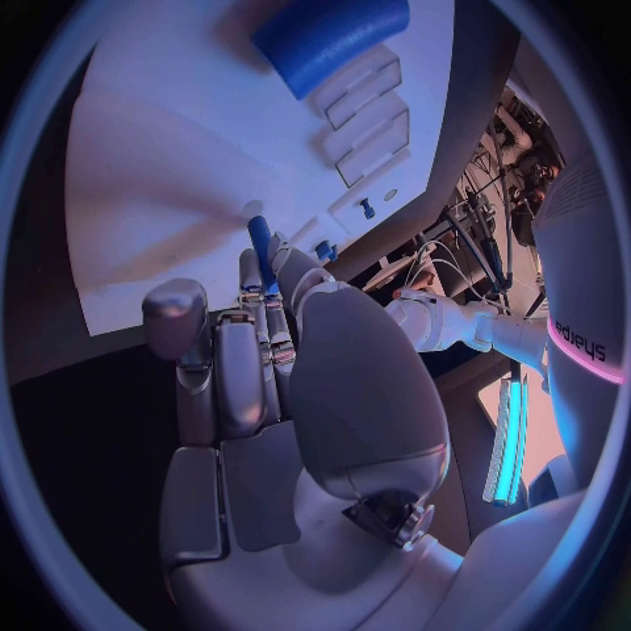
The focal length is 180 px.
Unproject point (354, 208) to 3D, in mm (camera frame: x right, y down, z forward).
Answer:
(58, -111, 212)

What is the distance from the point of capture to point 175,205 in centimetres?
9.1

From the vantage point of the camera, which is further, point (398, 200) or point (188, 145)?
point (398, 200)

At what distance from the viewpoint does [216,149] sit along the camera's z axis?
78 millimetres

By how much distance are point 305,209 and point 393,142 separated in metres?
0.104

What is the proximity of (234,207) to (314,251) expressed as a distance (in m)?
0.162

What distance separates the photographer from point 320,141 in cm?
11.0

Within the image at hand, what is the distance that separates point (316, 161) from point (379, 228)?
0.271 meters

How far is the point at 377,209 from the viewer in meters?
0.247

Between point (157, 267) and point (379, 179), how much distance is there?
9.43 inches

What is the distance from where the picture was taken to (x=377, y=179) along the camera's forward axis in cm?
17.2

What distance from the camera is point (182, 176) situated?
78mm

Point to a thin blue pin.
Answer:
(262, 249)

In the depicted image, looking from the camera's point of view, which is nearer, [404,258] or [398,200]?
[398,200]

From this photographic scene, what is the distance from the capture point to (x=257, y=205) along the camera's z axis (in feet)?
0.456

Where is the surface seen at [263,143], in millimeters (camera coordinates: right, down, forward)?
(-30, -89, 92)

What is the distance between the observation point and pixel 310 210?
0.187 meters

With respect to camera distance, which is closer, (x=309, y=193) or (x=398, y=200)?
(x=309, y=193)
